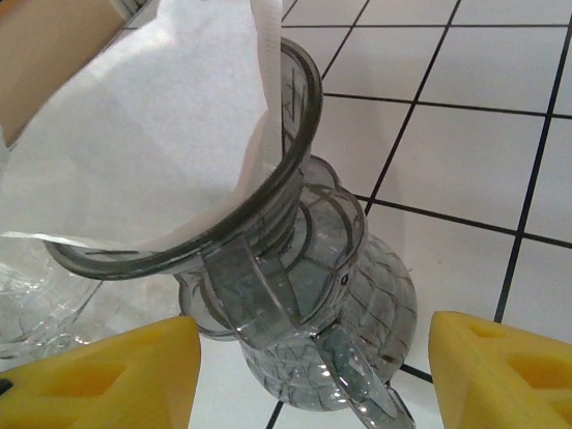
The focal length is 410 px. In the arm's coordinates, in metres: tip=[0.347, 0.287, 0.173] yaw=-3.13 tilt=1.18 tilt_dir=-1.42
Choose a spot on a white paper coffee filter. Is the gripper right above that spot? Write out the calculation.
White paper coffee filter: at (147, 154)
Going straight down, the gripper lands at: (393, 419)
Error right in the image ≈ -0.063 m
Error up in the image ≈ 0.075 m
Image right, in the arm's axes = (cos(yaw), sin(yaw)) = (cos(-3.13), sin(-3.13)) = (-1.000, -0.012)
Image up, in the arm's axes = (-sin(yaw), cos(yaw)) = (0.012, -1.000)
Move = error right × image right + error up × image up = -0.063 × (-1.000, -0.012) + 0.075 × (0.012, -1.000) = (0.064, -0.074) m
Goal = tip + move = (0.347, 0.287) + (0.064, -0.074) = (0.411, 0.213) m
Distance to move = √(0.064² + (-0.074)²) = 0.098 m
Lined up (within 0.02 m)? 0.098 ≥ 0.02, so no
